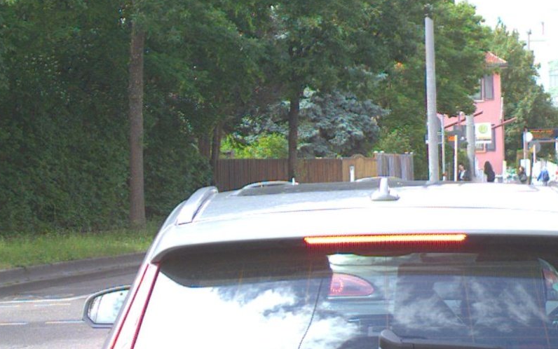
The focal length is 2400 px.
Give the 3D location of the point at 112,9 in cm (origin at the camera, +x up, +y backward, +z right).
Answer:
(353, -5197, -360)

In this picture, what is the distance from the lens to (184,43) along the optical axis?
5332 cm

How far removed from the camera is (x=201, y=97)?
59893mm

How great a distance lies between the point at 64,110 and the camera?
5380cm

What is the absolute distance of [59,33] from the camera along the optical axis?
49.3 m

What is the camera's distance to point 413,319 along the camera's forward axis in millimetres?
7030

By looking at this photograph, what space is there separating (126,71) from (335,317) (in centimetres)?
5195

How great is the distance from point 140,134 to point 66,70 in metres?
4.74

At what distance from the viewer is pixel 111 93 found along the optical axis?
5693 cm

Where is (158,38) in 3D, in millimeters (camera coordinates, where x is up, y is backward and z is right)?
(2762, -49475, -2482)

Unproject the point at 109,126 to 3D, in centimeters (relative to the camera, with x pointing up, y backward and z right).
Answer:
(112, -5721, -404)

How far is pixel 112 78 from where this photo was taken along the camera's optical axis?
57.2 meters

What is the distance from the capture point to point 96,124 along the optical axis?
55.9 metres

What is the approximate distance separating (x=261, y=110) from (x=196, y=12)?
70.5 feet

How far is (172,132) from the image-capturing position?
197 feet

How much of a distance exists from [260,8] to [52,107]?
20.8ft
